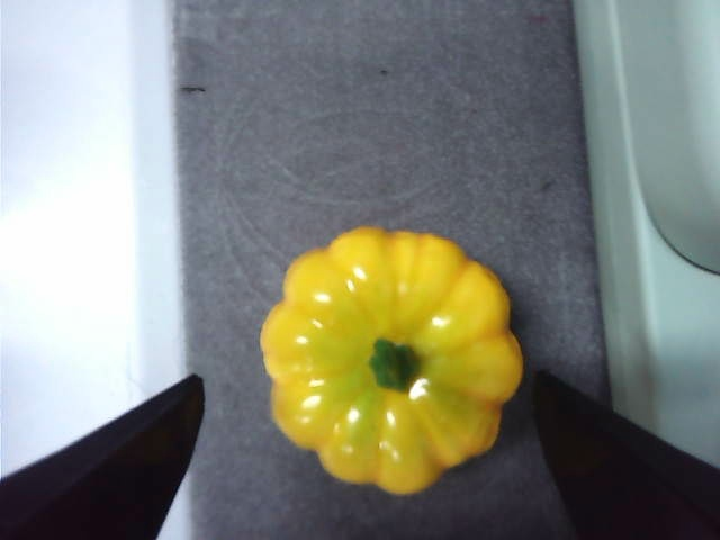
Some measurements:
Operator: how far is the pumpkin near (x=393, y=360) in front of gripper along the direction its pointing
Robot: 1.5 cm
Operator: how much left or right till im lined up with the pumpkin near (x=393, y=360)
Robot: right 0.6 cm
